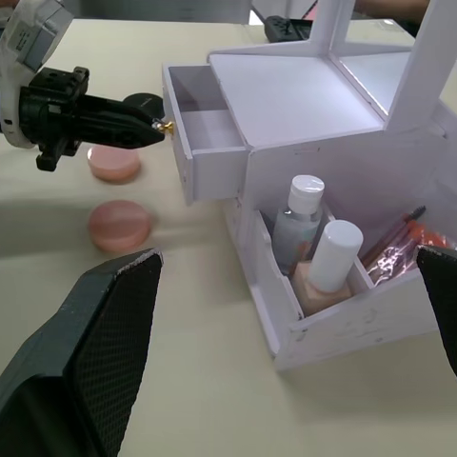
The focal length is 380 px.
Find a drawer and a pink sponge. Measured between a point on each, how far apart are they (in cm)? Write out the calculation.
Drawer: at (210, 151), depth: about 26.1 cm
Pink sponge: at (119, 223), depth: about 34.3 cm
Difference in the image plane: about 10.6 cm
Depth difference = 34.3 - 26.1 = 8.2 cm
Straight-line distance = sqrt(difference in the image plane^2 + depth difference^2) = sqrt(10.6^2 + 8.2^2) = 13.4 cm
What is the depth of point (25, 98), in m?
0.272
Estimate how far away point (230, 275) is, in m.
0.334
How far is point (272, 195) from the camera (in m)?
0.299
